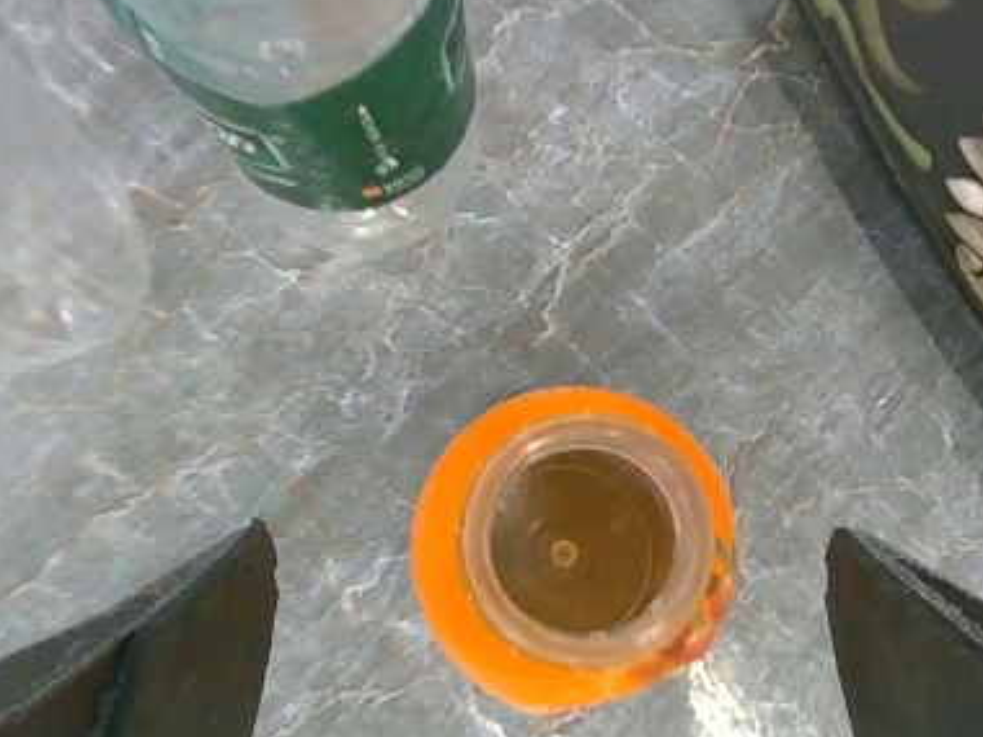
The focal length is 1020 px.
Operator: If this photo were rotated 180 degrees, which would then sit nearer the top edge, the small orange bottle at (578, 515) or the green label at (358, 143)?
Robot: the small orange bottle
Operator: After mirroring the image horizontally, which of the two has the smaller x coordinate, the green label at (358, 143) or the small orange bottle at (578, 515)?
Robot: the small orange bottle
Operator: If a divider were set up midway between the green label at (358, 143) and the small orange bottle at (578, 515), which compartment would the small orange bottle at (578, 515) end up in, from the camera's view: left or right?
Robot: right
